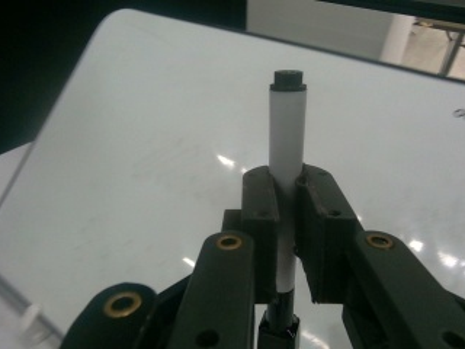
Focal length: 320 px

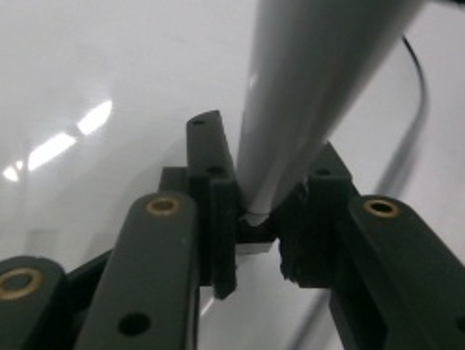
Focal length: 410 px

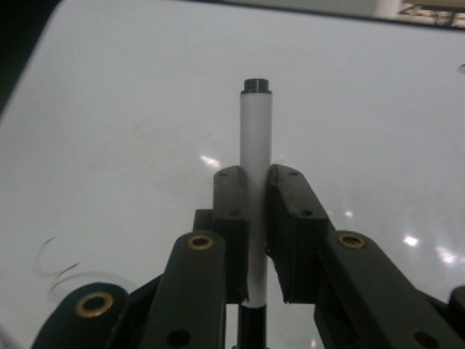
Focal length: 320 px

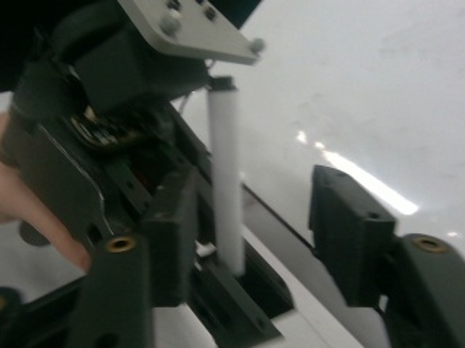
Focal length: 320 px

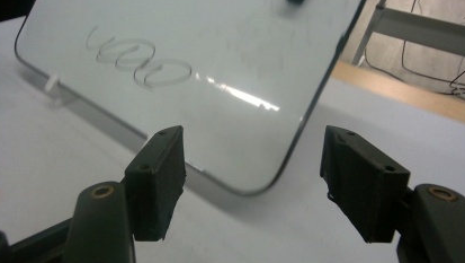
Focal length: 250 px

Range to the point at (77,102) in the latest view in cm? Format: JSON {"estimate_cm": 31.4}
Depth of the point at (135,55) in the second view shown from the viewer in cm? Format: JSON {"estimate_cm": 28.3}
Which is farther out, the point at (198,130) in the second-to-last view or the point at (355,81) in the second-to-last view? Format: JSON {"estimate": "point at (198,130) in the second-to-last view"}
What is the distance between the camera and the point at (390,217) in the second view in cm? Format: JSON {"estimate_cm": 7.7}
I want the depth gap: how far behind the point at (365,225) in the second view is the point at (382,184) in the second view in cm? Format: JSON {"estimate_cm": 13.4}
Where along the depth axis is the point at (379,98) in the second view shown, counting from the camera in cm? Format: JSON {"estimate_cm": 26.3}
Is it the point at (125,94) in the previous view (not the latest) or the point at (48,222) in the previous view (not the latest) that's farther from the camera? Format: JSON {"estimate": "point at (48,222) in the previous view (not the latest)"}
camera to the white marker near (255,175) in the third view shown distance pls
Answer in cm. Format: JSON {"estimate_cm": 10.5}
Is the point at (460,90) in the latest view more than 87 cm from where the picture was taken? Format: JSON {"estimate": true}
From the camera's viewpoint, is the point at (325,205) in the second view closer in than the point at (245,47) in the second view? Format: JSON {"estimate": true}
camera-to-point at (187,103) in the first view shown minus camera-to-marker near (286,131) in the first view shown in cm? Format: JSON {"estimate_cm": 18.8}
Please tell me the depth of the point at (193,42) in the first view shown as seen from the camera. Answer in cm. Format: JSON {"estimate_cm": 29.5}
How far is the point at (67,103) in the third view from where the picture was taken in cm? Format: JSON {"estimate_cm": 27.2}
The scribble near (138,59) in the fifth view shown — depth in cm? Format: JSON {"estimate_cm": 25.5}
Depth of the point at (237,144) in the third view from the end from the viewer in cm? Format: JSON {"estimate_cm": 20.2}
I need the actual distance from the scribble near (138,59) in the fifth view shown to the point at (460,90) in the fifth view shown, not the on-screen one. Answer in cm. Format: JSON {"estimate_cm": 202.1}
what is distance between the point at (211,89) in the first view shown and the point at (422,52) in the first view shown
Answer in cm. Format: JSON {"estimate_cm": 227.4}
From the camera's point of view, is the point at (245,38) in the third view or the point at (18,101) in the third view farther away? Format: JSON {"estimate": "point at (18,101) in the third view"}
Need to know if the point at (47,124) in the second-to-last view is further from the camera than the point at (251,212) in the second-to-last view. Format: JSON {"estimate": false}
